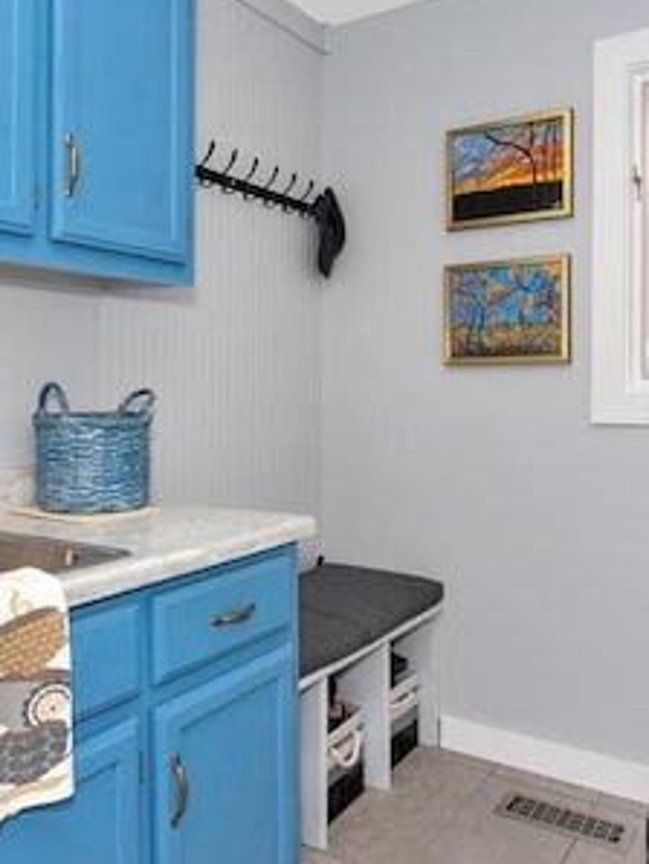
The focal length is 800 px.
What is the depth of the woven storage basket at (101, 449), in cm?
177.0
